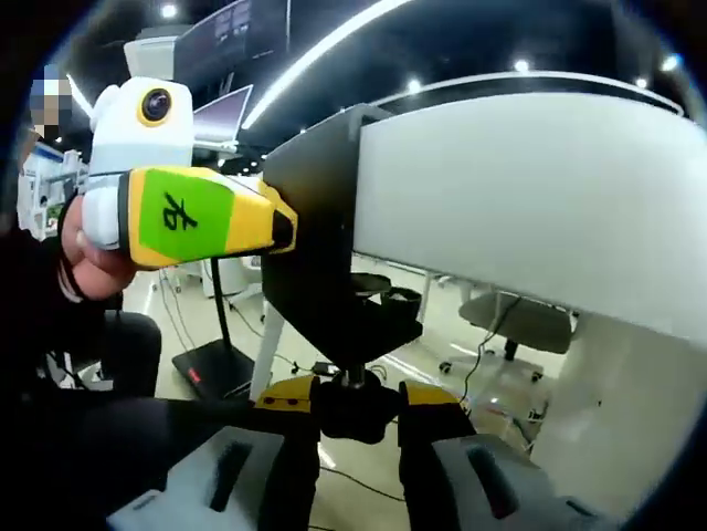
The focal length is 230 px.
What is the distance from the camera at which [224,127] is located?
1.783 feet

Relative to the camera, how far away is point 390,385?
96.2 cm

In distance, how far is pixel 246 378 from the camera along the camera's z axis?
78.7 cm

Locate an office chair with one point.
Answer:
(530, 321)

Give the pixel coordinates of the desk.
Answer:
[530, 199]

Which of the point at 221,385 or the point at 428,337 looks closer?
the point at 221,385

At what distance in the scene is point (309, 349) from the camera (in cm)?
121.8

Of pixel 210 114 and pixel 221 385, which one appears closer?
pixel 210 114

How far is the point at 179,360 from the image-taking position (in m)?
0.78

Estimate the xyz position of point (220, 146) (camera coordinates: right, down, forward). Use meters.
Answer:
(-0.410, -0.343, 0.509)

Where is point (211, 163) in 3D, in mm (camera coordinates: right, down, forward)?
(-522, -355, 617)

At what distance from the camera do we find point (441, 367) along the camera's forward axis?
42.61 inches

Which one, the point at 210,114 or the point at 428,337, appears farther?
the point at 428,337

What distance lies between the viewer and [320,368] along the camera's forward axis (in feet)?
3.37

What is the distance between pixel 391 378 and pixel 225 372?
756 mm

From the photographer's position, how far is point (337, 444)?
62.8cm

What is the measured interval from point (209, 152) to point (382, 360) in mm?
1189

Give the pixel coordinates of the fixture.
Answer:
(326,254)

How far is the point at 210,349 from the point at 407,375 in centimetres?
98.5

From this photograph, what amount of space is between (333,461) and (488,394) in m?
0.74
